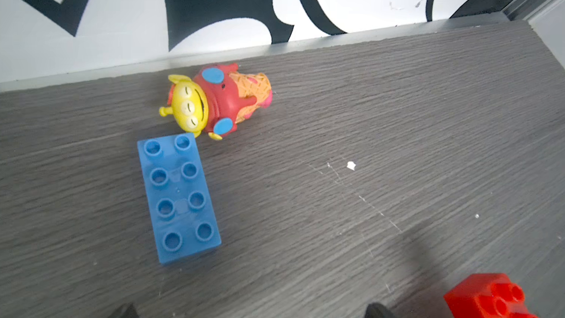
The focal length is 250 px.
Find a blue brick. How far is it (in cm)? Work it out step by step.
Location: (184, 221)
Endpoints: (165, 137), (191, 254)
Apparent size = √((191 - 165)² + (254 - 137)²) = 120 px
Real size ≈ 6.0 cm
Depth = focal length × real size / apparent size = 250 × 6.0 / 120 = 12.5 cm
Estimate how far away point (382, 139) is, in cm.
21.7
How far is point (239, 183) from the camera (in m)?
0.170
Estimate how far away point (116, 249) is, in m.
0.138
